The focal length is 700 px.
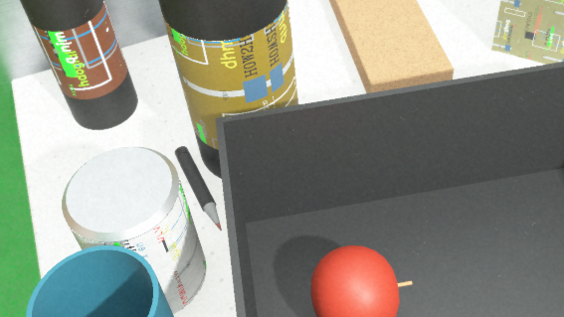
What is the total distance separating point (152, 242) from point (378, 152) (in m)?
0.17

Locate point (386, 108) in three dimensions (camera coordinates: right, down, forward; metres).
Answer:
(0.070, -0.033, 0.464)

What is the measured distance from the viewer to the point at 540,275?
1.614ft

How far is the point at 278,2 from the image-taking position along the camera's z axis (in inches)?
17.82

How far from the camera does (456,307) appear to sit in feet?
1.58

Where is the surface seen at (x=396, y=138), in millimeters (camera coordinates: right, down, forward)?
(81, -14, 490)

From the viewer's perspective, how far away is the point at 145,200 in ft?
1.41

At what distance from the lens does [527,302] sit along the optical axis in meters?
0.48

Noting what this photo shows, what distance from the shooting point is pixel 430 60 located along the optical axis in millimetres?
607

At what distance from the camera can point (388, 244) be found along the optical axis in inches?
20.42

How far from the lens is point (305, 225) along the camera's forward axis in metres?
0.54

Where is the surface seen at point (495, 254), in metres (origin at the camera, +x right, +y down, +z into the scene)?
(0.156, 0.070, 0.506)

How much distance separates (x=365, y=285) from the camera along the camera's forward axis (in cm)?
43.4
